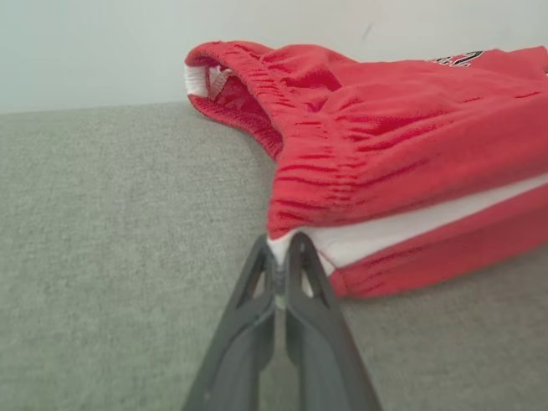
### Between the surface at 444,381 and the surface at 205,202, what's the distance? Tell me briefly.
Approximately 0.102 m.

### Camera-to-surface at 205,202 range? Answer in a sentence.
It's 0.159 m away.

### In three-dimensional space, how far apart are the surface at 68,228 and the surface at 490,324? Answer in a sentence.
It comes to 0.144 m.

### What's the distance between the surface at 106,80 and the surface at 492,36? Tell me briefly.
Roughly 0.446 m in a straight line.

